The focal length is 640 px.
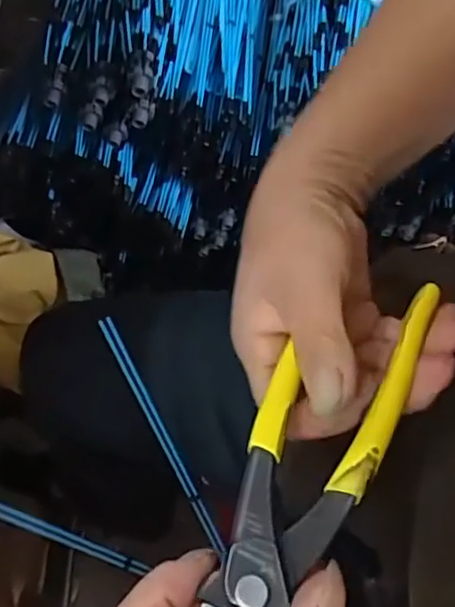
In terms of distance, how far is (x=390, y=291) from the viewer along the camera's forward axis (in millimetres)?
473

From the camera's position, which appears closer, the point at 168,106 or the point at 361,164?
the point at 361,164

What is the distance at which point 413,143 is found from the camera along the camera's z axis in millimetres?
306

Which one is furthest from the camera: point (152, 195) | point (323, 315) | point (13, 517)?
point (152, 195)

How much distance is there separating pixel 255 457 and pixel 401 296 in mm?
272

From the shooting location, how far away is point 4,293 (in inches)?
28.67

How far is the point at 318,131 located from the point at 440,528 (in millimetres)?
176

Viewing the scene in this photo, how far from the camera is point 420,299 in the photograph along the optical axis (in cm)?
27.5

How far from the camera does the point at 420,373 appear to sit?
259mm

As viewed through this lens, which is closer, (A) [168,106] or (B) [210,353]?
(B) [210,353]

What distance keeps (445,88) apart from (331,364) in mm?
149

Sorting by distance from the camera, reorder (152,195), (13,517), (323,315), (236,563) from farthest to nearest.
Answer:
(152,195) → (13,517) → (323,315) → (236,563)

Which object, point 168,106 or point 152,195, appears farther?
point 152,195

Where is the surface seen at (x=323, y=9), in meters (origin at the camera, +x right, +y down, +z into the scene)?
(0.099, -0.305, 0.659)

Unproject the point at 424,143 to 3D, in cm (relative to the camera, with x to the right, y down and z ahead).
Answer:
(9.3, -7.7, 31.0)

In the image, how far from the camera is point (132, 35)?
557 mm

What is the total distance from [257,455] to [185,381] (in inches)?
9.09

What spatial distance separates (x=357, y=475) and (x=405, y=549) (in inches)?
3.57

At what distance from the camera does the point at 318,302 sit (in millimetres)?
246

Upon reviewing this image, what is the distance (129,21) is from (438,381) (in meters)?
0.454

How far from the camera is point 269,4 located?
73.1cm

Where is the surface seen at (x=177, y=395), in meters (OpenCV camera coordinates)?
(-0.036, 0.065, 0.455)

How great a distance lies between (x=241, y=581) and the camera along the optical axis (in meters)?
0.204
